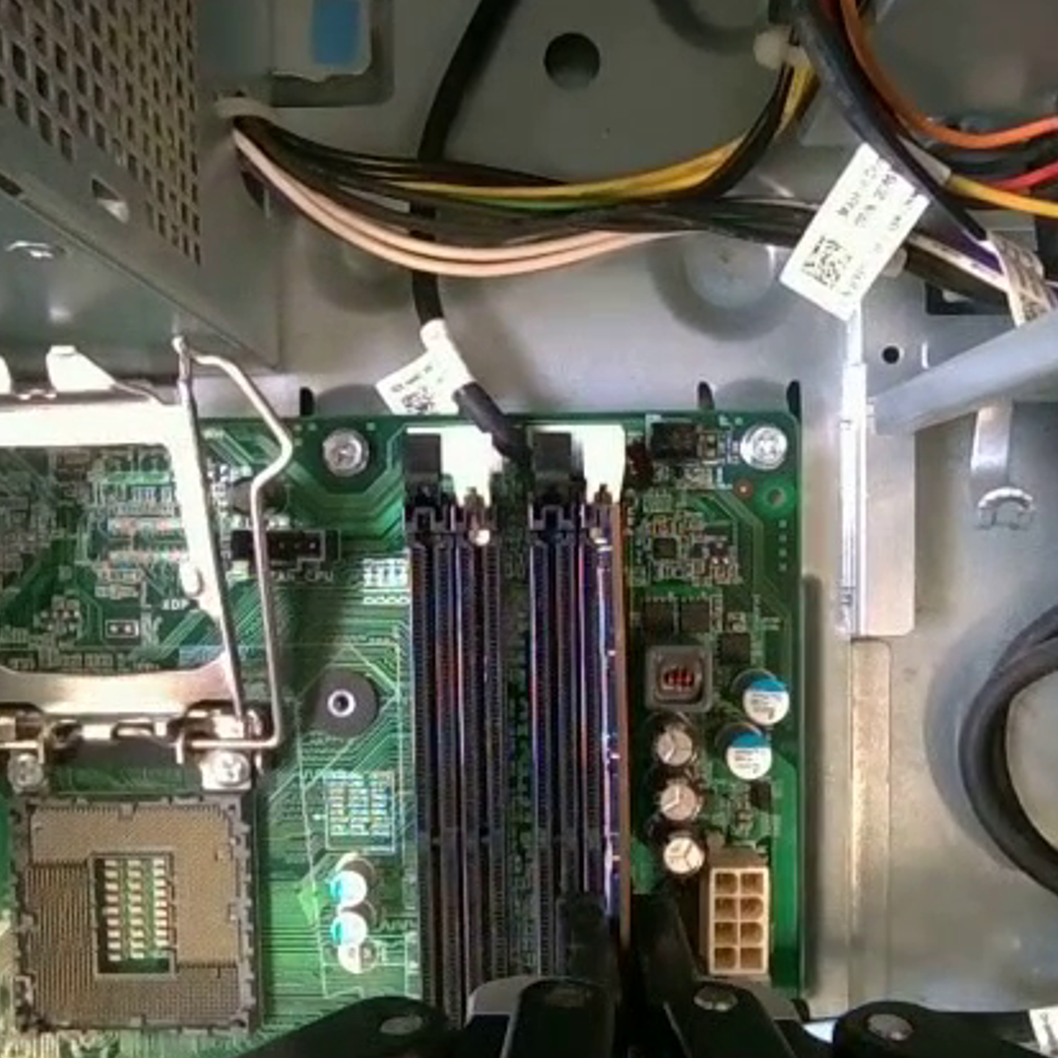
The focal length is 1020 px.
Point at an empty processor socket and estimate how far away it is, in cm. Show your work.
Position in the image: (134, 910)
Opposite edges: (22, 917), (250, 912)
Apparent span = √((250 − 22)² + (917 − 912)²) = 228 px
Actual span ≈ 4.1 cm
Depth = focal length × actual span ÷ apparent span = 1020 × 4.1 ÷ 228 = 18.3 cm
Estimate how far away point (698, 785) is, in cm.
17.0
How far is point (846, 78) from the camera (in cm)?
12.9
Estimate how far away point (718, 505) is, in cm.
17.6
